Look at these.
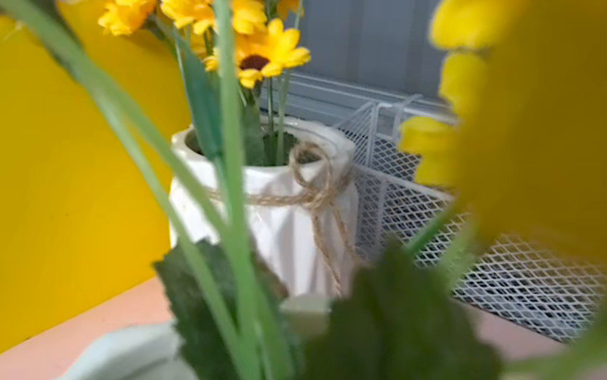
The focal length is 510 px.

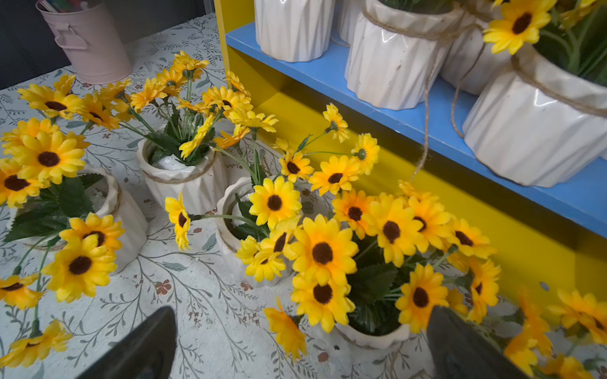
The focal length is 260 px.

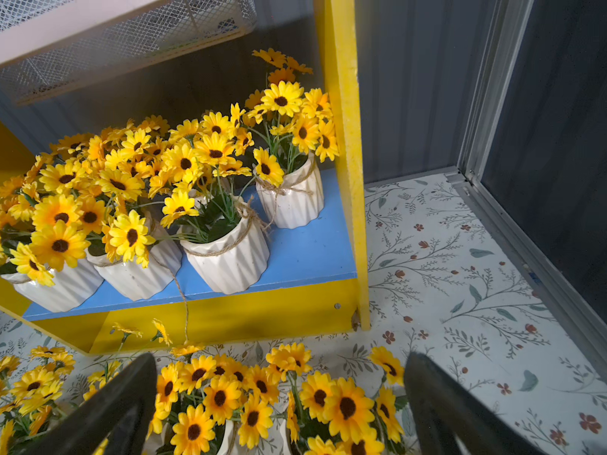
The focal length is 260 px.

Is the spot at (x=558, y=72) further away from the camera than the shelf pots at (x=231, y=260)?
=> yes
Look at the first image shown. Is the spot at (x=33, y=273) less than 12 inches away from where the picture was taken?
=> yes
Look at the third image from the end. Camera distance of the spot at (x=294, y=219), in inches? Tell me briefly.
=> I'd say 8.3 inches.
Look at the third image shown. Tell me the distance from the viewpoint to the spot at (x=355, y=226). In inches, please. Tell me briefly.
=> Somewhere near 9.9 inches.
